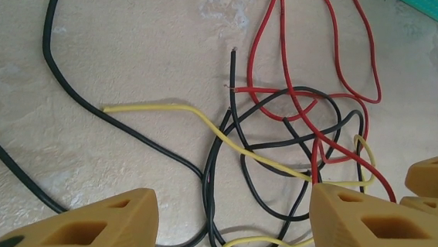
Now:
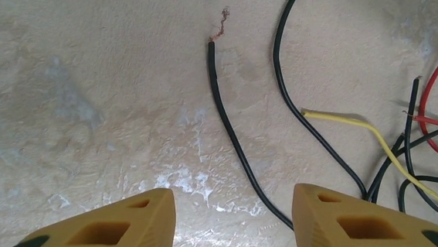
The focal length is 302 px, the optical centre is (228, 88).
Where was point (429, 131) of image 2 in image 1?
[260, 99]
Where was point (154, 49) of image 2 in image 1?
out of view
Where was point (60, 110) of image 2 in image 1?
out of view
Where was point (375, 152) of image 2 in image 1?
[206, 132]
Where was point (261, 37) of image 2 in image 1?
[25, 33]
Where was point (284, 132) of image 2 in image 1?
[84, 134]
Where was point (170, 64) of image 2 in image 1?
out of view
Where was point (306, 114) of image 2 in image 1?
[107, 110]
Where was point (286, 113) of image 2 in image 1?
[82, 113]
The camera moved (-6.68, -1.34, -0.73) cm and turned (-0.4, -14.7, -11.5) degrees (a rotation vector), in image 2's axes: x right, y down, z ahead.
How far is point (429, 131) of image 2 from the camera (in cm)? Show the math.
Same point in image 1: (260, 99)
Lens distortion: small
With the camera's turn undone = (260, 99) rotated by (0.4, 14.7, 11.5) degrees = (339, 112)
Shift in x = 339 − 429 = -90 px
Pixels from centre = 339 − 228 = 111 px
Depth = (focal length × move right − pixels from centre × move ahead) / shift = (302 × (-6.68) − 111 × (-0.73)) / (-90) = (-2017.36 − (-81.03)) / (-90) = -1936.33 / (-90) = 21.5 cm
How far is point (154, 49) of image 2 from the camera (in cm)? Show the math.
Same point in image 1: out of view, so can't triangulate
Estimated depth ≈ 14.3 cm
